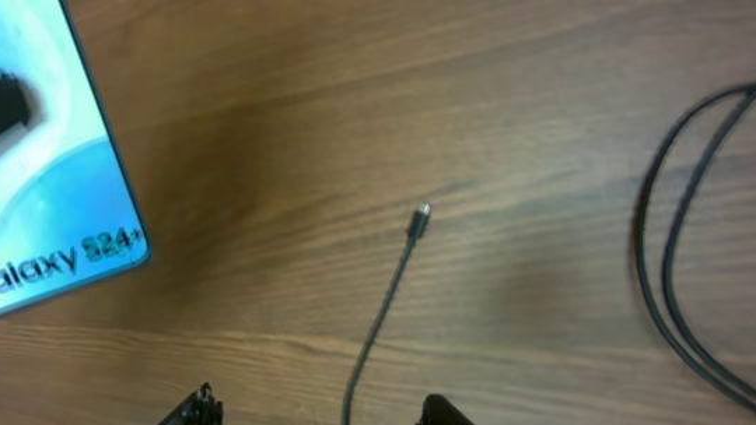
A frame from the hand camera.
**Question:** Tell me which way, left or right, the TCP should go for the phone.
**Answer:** left

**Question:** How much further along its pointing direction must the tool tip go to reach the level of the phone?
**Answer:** 94 mm

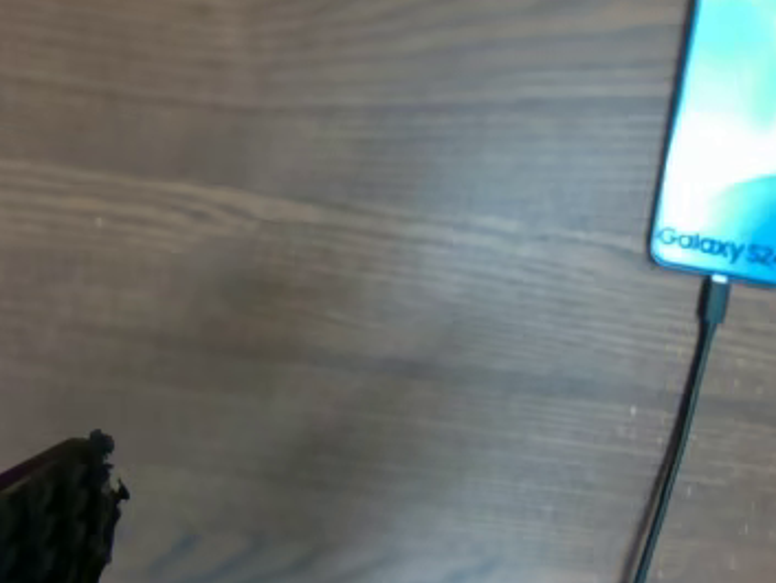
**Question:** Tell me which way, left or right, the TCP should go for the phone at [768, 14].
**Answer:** right

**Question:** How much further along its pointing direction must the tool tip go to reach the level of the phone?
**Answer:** 298 mm

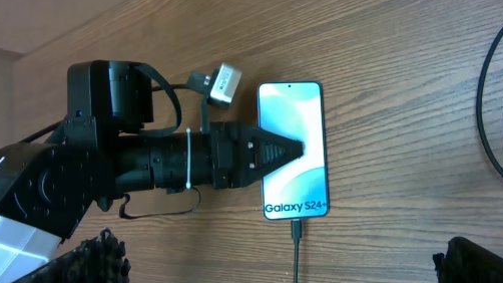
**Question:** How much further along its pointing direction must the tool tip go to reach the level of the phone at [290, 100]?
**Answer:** 303 mm

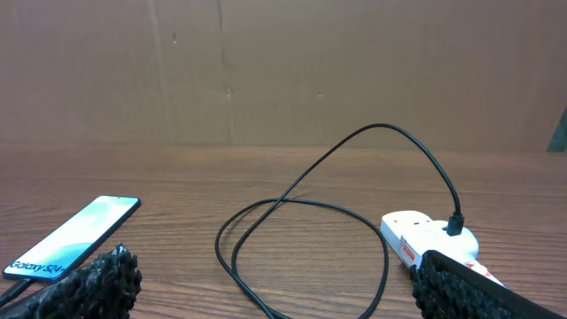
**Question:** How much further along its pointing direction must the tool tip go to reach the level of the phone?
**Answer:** 197 mm

